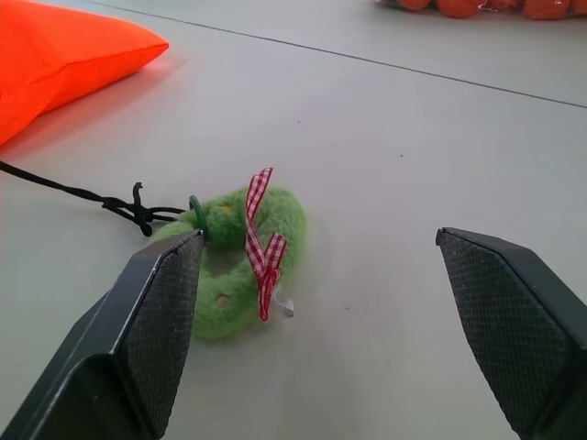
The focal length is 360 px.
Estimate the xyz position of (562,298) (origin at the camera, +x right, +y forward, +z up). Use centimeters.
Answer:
(4.8, 6.3, -1.4)

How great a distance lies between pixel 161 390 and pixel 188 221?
3.82 inches

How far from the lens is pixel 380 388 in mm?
113

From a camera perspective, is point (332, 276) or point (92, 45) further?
point (92, 45)

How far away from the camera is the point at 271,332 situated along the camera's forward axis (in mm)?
130

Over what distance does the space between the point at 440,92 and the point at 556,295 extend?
210 millimetres

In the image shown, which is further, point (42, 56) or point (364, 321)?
point (42, 56)

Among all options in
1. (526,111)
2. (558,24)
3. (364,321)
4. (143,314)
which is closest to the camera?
(143,314)

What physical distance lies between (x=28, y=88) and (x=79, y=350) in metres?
0.22

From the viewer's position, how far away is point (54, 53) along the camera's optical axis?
229 mm

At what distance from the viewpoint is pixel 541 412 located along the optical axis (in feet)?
0.20

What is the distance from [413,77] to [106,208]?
0.22 meters

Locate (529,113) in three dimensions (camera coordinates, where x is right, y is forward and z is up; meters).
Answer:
(0.147, 0.217, 0.065)

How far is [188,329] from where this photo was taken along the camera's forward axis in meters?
0.09

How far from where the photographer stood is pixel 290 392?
11.5 centimetres

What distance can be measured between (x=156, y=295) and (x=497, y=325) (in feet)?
0.23

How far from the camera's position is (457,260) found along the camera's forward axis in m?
0.09

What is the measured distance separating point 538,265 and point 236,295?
94mm

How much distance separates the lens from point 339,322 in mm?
131

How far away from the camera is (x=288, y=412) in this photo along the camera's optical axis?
111 mm

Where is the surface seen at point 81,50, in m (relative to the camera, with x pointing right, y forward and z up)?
(-0.138, 0.239, 0.113)

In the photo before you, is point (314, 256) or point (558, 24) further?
point (558, 24)

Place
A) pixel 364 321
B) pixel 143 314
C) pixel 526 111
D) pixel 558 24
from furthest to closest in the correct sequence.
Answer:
pixel 558 24 → pixel 526 111 → pixel 364 321 → pixel 143 314
